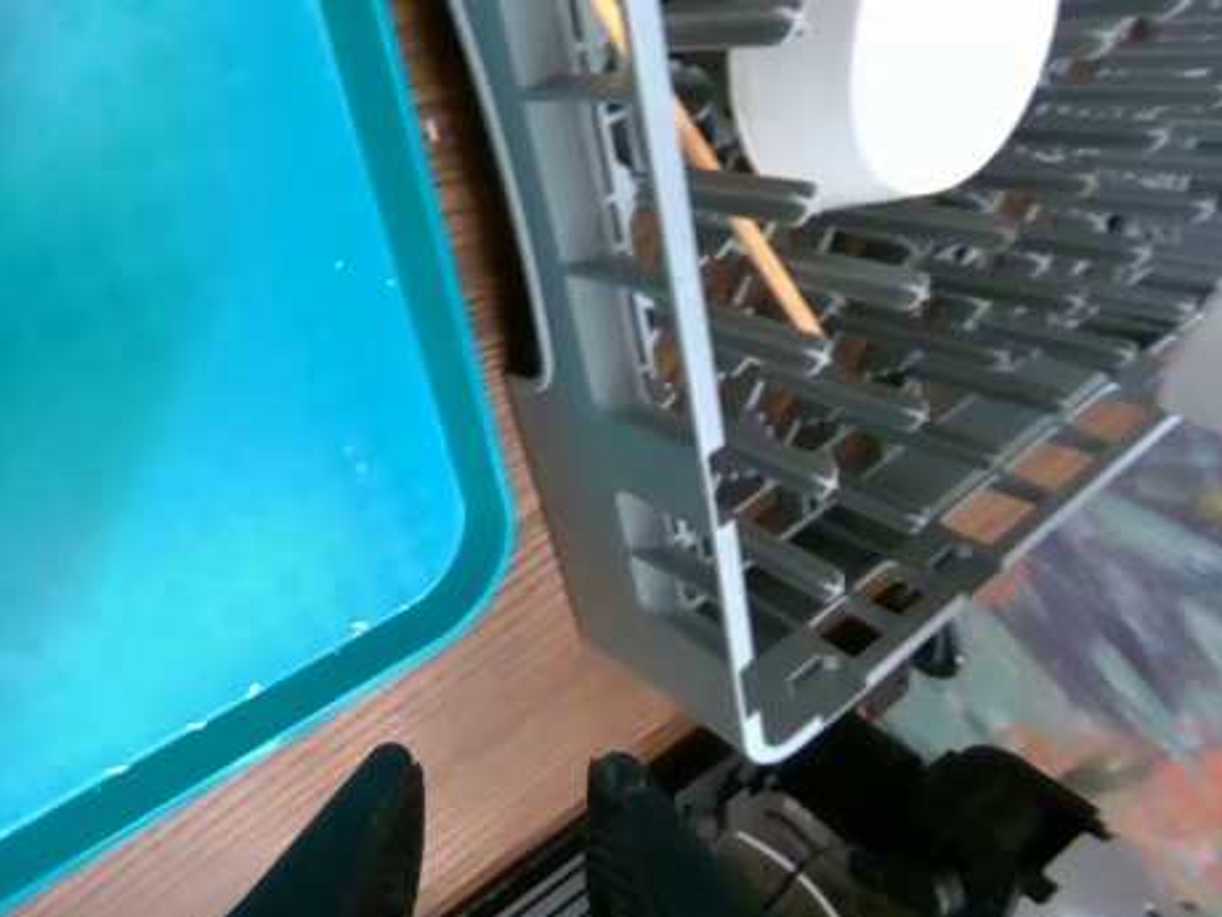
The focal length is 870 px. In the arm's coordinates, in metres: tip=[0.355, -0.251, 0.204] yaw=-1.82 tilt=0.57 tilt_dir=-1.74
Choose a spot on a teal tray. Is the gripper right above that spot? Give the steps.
Teal tray: at (83, 501)
Where the gripper would land: (127, 356)
Offset right in the image ≈ -0.019 m
Offset up in the image ≈ -0.043 m
Image right, in the arm's axes = (cos(yaw), sin(yaw)) = (cos(-1.82), sin(-1.82)) = (-0.247, -0.969)
Image up, in the arm's axes = (-sin(yaw), cos(yaw)) = (0.969, -0.247)
Move = offset right × image right + offset up × image up = -0.019 × (-0.247, -0.969) + (-0.043) × (0.969, -0.247) = (-0.037, 0.029) m
Target = tip + move = (0.355, -0.251) + (-0.037, 0.029) = (0.318, -0.222) m
Length of the move = √((-0.037)² + 0.029²) = 0.047 m
Lined up (within 0.02 m)? 0.047 ≥ 0.02, so no
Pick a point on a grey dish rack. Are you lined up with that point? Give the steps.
Grey dish rack: at (761, 455)
Where the gripper would land: (127, 356)
Offset right in the image ≈ 0.208 m
Offset up in the image ≈ -0.052 m
Image right, in the arm's axes = (cos(yaw), sin(yaw)) = (cos(-1.82), sin(-1.82)) = (-0.247, -0.969)
Image up, in the arm's axes = (-sin(yaw), cos(yaw)) = (0.969, -0.247)
Move = offset right × image right + offset up × image up = 0.208 × (-0.247, -0.969) + (-0.052) × (0.969, -0.247) = (-0.102, -0.189) m
Target = tip + move = (0.355, -0.251) + (-0.102, -0.189) = (0.253, -0.440) m
Length of the move = √((-0.102)² + (-0.189)²) = 0.215 m
Lined up (within 0.02 m)? 0.215 ≥ 0.02, so no
